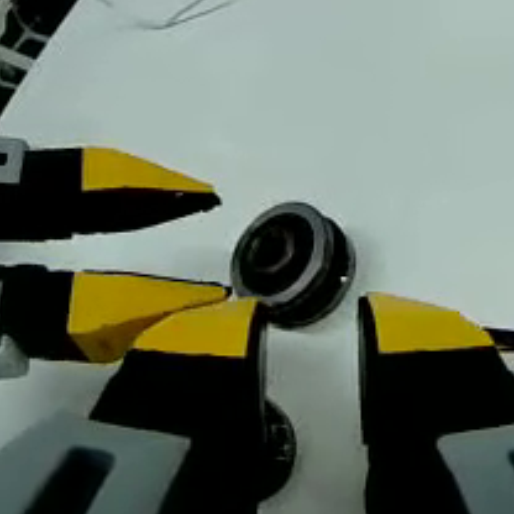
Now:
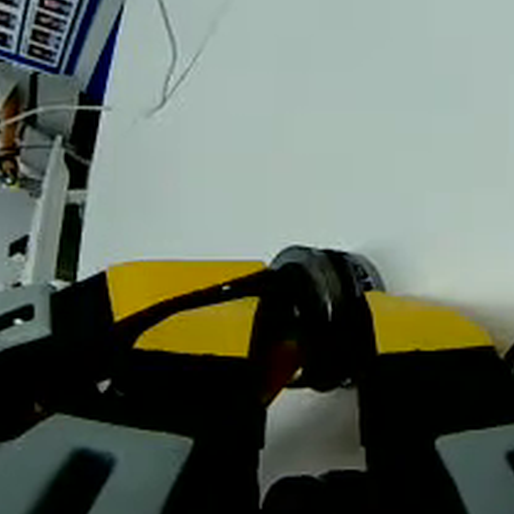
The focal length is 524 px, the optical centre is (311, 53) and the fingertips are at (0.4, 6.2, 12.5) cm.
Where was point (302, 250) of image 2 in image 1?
[312, 212]
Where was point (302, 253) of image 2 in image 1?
[312, 214]
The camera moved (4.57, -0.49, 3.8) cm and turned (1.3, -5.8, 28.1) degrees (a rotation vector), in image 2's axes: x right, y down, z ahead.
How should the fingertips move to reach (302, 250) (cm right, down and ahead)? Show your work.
Match in image 1: (312, 212)
Lens distortion: small
Without the rotation = (312, 212) rotated by (-1.3, 5.8, -28.1) degrees = (443, 194)
Parallax in x = 443 - 302 = 141 px
Pixels from centre = 443 - 311 = 132 px
Depth = (focal length * move right - pixels from centre * move ahead) / parallax = (524 * 4.57 - 132 * 3.8) / 141 = (2394.68 - 501.6) / 141 = 1893.08 / 141 = 13.4 cm
Right of the camera: about -0.2 cm
Down from the camera: about 5.3 cm
From the fingertips = (right, down, depth) - fingertips = (-0.2, 5.3, 13.4) - (0.4, 6.2, 12.5) = (-0.6, -0.9, 0.9) cm
Would the fingertips close on that exact spot? maybe
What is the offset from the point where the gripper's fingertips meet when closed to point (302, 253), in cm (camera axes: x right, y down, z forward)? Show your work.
Match in image 1: (312, 214)
Lens distortion: large, but it has little effect on this depth
Without the rotation = (312, 214) rotated by (-1.3, 5.8, -28.1) degrees = (444, 196)
Parallax in x = 444 - 302 = 142 px
Pixels from centre = 444 - 311 = 133 px
Depth = (focal length * move right - pixels from centre * move ahead) / parallax = (524 * 4.57 - 133 * 3.8) / 142 = (2394.68 - 505.4) / 142 = 1889.28 / 142 = 13.3 cm
Right of the camera: about -0.2 cm
Down from the camera: about 5.3 cm
From the fingertips = (right, down, depth) - fingertips = (-0.2, 5.3, 13.3) - (0.4, 6.2, 12.5) = (-0.6, -0.9, 0.8) cm
Would the fingertips close on that exact spot? maybe
